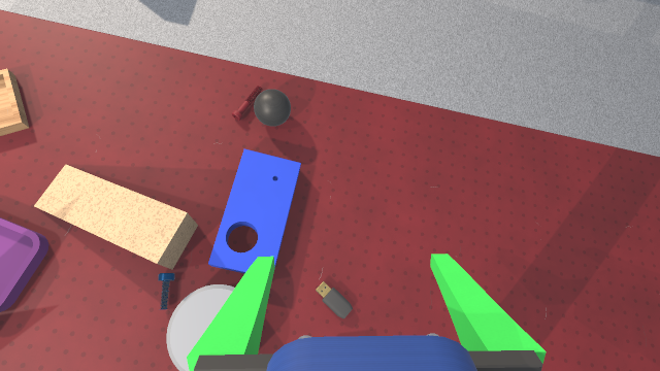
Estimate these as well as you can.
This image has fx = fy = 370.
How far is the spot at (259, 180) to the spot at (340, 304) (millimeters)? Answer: 157
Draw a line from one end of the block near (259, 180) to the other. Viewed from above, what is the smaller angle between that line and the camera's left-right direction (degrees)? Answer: 78
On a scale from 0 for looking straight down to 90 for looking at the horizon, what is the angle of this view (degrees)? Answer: 20
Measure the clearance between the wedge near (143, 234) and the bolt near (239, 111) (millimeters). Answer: 130
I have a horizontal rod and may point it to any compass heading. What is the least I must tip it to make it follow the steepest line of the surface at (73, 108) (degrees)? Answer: 0
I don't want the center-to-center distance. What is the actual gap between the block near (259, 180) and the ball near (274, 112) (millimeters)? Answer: 37
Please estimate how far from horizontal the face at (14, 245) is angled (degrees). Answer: 0
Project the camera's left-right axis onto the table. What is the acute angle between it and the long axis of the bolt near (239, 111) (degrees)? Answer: 59
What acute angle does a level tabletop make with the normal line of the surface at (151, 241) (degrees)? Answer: 70
